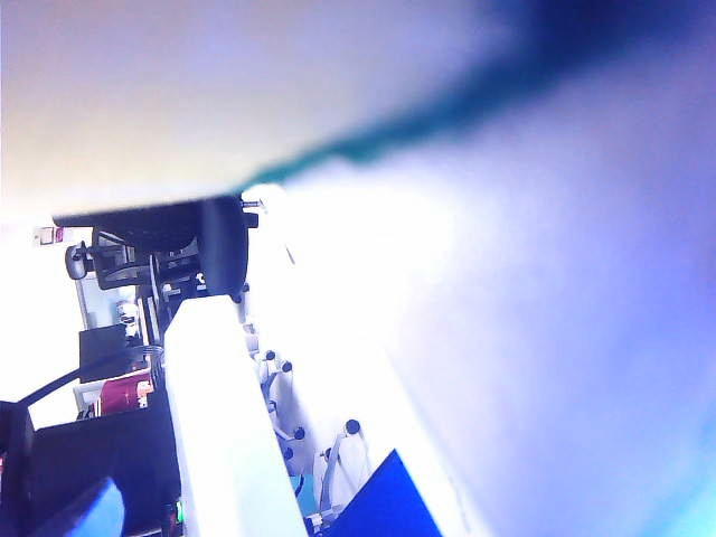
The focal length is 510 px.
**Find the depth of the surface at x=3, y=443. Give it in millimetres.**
179

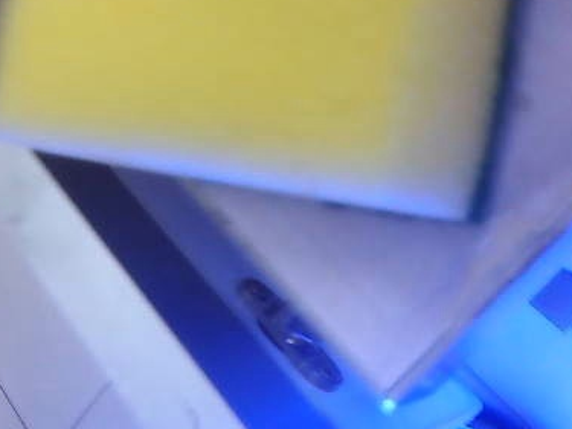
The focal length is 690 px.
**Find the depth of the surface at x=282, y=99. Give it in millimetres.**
76

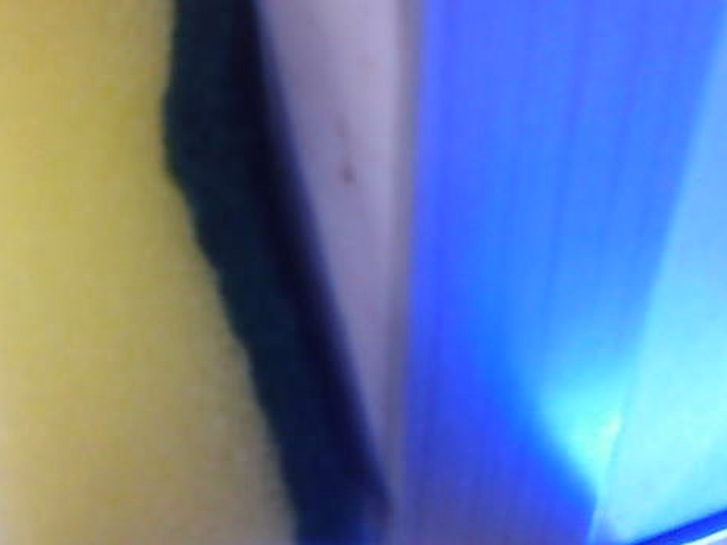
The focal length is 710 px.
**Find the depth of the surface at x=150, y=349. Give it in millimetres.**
74

